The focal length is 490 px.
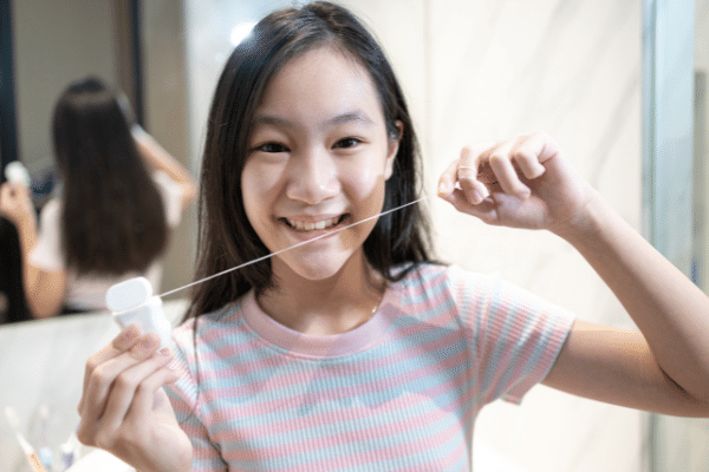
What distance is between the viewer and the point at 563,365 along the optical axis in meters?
0.50

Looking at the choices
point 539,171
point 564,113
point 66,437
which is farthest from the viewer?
point 66,437

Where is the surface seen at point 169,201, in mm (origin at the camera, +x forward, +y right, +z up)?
(1101, -415, 78)

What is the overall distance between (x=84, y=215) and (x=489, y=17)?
88cm

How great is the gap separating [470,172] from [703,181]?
291 millimetres

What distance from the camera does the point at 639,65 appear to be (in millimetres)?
564

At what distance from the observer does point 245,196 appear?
0.49 m

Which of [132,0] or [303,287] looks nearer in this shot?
[303,287]

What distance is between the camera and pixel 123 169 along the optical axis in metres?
1.05

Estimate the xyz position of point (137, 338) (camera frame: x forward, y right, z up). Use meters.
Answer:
(0.37, -0.17, -0.08)

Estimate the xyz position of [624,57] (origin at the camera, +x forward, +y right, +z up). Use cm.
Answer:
(58, 32, 21)

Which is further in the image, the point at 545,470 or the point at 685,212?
the point at 545,470

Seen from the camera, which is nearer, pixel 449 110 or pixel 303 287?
pixel 303 287

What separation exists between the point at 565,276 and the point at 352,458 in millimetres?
394

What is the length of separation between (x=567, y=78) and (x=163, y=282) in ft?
2.98

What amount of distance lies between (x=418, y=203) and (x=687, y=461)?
438mm

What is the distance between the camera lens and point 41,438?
2.98 ft

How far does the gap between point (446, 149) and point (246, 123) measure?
0.68 metres

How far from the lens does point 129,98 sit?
1044 mm

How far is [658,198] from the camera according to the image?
1.87ft

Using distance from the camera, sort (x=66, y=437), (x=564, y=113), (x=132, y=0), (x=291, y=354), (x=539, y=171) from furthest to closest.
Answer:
(x=132, y=0), (x=66, y=437), (x=564, y=113), (x=291, y=354), (x=539, y=171)

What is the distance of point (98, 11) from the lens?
39.6 inches

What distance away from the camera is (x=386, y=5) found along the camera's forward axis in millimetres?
1192
